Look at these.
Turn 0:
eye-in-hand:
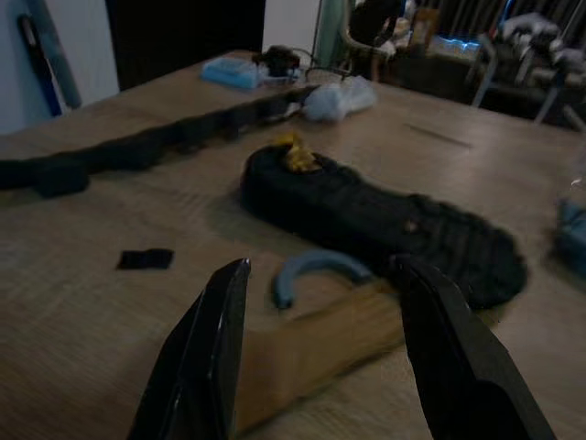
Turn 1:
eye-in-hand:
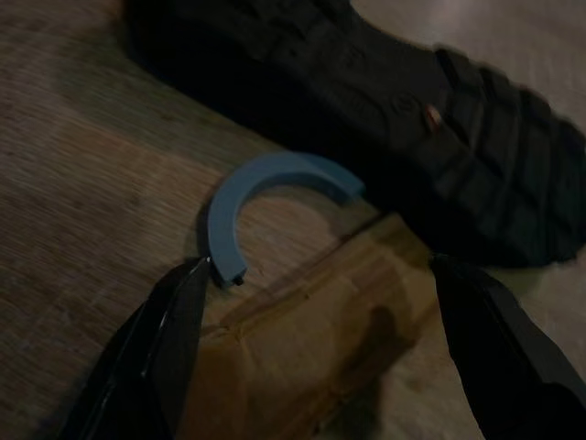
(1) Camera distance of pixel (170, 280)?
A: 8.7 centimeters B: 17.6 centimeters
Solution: A: 8.7 centimeters
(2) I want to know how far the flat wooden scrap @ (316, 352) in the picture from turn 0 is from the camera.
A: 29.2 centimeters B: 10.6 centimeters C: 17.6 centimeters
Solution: C: 17.6 centimeters
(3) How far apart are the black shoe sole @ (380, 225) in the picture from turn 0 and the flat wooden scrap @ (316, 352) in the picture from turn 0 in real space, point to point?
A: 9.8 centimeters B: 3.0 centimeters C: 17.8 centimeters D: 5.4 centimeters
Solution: A: 9.8 centimeters
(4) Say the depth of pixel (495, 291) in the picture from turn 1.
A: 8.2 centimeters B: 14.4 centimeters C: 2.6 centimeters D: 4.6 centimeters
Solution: A: 8.2 centimeters
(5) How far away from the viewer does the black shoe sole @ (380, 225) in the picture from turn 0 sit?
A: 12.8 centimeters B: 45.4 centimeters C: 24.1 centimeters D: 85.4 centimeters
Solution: C: 24.1 centimeters
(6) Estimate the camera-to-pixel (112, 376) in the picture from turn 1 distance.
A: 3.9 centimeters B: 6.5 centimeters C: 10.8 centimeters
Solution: B: 6.5 centimeters
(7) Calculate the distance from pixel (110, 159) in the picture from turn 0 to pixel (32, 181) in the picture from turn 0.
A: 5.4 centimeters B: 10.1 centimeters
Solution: A: 5.4 centimeters
